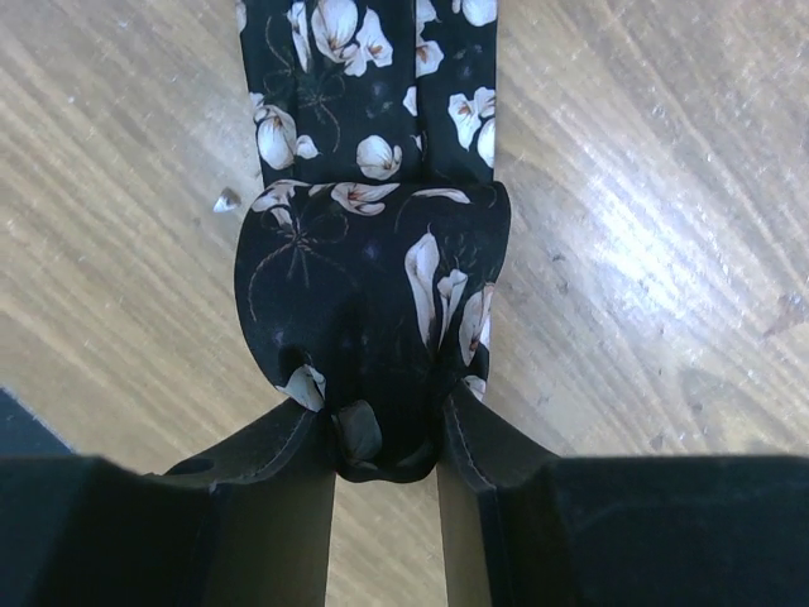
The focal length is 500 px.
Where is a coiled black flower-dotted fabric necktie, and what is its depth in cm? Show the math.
Position in the image: (374, 237)
Edges: (239, 240), (506, 240)
Size in pixels = 506 - 239 = 267 px
Real size ≈ 5.4 cm
Distance from the camera = focal length * real size / size in pixels = 500 * 5.4 / 267 = 10.1 cm
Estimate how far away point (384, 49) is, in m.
0.126
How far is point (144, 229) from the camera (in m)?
0.158
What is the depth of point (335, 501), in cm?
11.2
